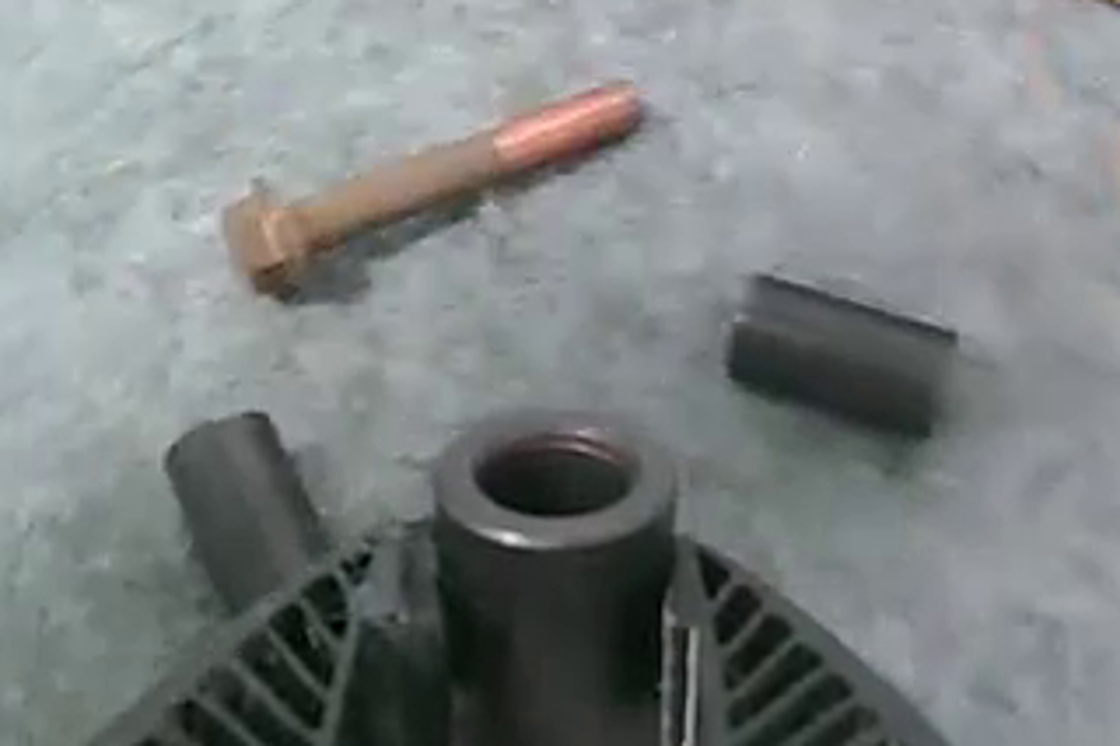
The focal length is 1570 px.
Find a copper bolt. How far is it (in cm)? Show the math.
Position in the image: (274, 239)
Edge pixels: (236, 254), (609, 84)
Size in the image = sqrt((609 - 236)**2 + (254 - 84)**2) = 410 px
Physical size ~ 7.2 cm
Depth = focal length * physical size / size in the image = 1570 * 7.2 / 410 = 27.6 cm
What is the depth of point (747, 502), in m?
0.248
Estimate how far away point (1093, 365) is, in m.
0.260
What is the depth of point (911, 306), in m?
0.266
